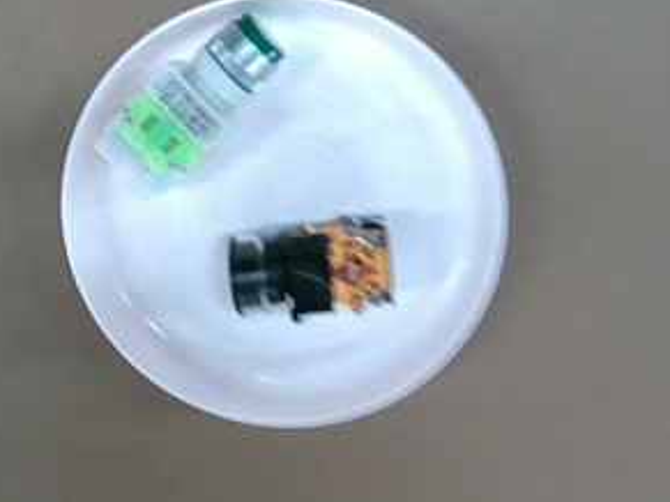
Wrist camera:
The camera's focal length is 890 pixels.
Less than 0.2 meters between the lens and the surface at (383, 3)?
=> No.
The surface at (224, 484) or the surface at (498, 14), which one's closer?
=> The surface at (498, 14).
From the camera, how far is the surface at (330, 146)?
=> 0.376 meters.
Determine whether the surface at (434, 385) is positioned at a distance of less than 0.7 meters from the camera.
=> Yes.
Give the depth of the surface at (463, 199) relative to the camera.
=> 0.377 meters.
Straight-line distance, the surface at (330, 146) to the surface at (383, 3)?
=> 0.061 meters.
